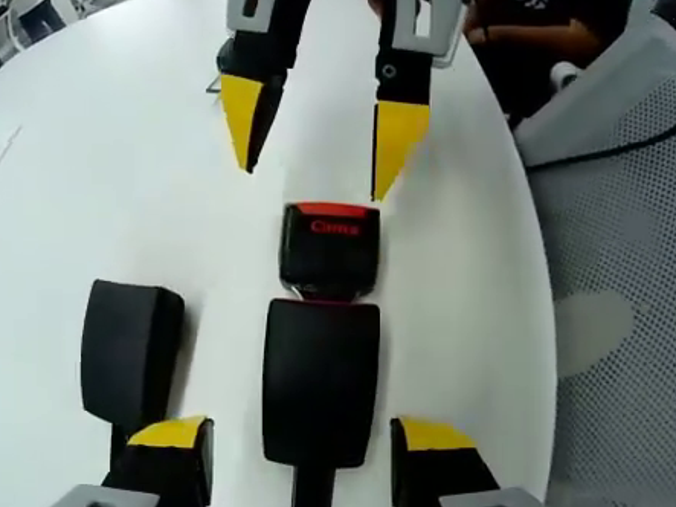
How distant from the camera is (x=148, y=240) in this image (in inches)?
6.98

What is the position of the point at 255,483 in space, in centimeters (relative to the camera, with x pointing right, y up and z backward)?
(-3.7, -11.3, -12.6)

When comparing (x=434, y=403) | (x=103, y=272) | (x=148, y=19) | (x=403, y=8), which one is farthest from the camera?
(x=148, y=19)

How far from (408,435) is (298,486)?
0.070m

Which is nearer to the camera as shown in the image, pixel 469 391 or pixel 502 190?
pixel 469 391

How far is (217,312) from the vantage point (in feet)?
0.529

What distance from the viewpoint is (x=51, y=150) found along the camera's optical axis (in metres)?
0.216

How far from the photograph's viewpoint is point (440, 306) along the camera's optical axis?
168mm

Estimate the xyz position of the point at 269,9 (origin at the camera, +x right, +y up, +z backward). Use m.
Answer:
(-0.026, 0.107, -0.110)

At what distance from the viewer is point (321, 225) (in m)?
0.153

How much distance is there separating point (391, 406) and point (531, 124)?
0.243 m

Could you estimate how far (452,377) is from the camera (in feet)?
0.499

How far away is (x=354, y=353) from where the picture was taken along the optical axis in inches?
4.98

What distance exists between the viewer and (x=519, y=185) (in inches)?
8.11

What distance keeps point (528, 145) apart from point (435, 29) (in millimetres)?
173

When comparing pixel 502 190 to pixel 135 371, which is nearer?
pixel 135 371

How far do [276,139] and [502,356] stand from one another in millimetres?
198

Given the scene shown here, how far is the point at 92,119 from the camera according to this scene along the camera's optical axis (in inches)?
9.08

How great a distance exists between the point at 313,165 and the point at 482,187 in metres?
0.115

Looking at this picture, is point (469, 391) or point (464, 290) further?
point (464, 290)

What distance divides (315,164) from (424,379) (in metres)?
0.144

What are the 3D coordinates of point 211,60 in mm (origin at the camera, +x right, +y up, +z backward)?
(-119, 193, -261)

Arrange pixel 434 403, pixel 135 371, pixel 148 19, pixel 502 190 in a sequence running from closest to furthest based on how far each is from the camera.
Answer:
1. pixel 135 371
2. pixel 434 403
3. pixel 502 190
4. pixel 148 19
